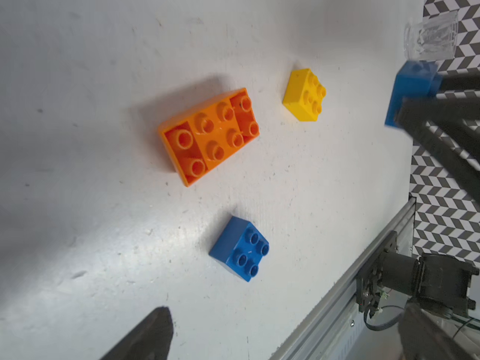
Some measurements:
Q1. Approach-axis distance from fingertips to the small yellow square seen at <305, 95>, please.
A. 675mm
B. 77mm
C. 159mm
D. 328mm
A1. C

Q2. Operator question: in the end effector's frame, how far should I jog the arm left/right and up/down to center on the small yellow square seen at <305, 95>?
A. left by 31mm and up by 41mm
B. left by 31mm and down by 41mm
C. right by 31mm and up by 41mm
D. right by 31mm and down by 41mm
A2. C

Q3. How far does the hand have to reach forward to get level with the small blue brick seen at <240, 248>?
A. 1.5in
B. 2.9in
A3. B

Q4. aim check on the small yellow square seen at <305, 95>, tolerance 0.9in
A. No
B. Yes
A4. A

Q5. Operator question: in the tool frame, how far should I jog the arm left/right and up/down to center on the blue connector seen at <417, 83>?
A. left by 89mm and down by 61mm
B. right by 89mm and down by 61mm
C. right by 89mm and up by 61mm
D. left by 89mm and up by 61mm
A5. C

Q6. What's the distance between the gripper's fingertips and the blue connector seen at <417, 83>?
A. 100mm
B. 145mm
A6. B

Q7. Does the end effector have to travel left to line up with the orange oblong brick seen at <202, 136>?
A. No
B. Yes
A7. B

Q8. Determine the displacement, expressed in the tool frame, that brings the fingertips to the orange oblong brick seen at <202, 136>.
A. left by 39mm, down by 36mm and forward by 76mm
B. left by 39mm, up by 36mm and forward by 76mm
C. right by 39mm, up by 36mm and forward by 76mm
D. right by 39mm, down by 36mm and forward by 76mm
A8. B

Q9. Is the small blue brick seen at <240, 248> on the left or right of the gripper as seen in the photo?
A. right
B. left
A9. B

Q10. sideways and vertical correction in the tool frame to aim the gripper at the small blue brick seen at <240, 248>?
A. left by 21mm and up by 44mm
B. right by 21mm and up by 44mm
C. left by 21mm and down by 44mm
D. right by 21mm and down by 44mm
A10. C

